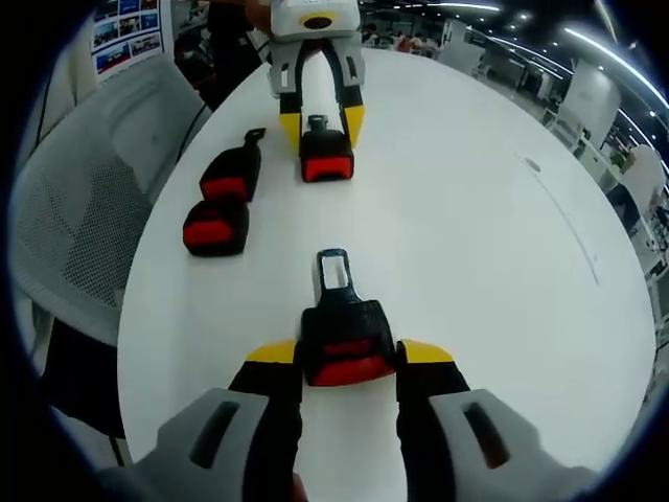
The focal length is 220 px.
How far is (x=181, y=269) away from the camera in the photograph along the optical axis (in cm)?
15.0

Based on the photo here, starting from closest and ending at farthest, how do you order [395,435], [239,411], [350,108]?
[239,411]
[395,435]
[350,108]

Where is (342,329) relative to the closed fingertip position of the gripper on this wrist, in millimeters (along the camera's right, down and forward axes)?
(-3, -19, -11)

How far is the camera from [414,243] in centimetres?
17.8

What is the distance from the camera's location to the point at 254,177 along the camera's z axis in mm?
185

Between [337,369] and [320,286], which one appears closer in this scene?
[337,369]

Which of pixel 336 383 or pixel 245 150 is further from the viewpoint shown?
pixel 245 150

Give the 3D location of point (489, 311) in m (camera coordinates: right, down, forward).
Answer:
(0.122, 0.050, 0.147)

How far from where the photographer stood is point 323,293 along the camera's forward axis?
13.8 cm

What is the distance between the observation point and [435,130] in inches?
11.82

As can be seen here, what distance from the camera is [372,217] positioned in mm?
191

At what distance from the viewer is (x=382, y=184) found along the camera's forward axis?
21.7cm

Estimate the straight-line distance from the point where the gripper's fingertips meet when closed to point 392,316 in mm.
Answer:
40

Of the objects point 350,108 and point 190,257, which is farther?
point 350,108

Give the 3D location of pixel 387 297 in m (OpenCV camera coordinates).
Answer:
(0.032, 0.033, 0.151)

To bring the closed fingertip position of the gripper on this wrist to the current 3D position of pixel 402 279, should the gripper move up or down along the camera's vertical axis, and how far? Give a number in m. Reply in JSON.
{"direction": "up", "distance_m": 0.040}

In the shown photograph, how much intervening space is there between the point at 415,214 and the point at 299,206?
10.7cm

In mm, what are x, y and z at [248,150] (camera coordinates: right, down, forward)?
(-94, -101, 193)

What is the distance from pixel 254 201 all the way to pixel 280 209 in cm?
3.0

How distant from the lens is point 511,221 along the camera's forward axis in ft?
0.684

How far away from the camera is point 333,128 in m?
0.275

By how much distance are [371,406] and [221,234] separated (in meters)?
0.153

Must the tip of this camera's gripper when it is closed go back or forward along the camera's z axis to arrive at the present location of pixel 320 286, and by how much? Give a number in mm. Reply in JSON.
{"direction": "forward", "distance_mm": 27}

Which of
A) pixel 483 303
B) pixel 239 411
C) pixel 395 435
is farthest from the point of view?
pixel 483 303

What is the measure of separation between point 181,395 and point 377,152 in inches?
12.21

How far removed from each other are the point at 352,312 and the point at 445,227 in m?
0.128

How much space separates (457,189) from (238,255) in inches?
9.32
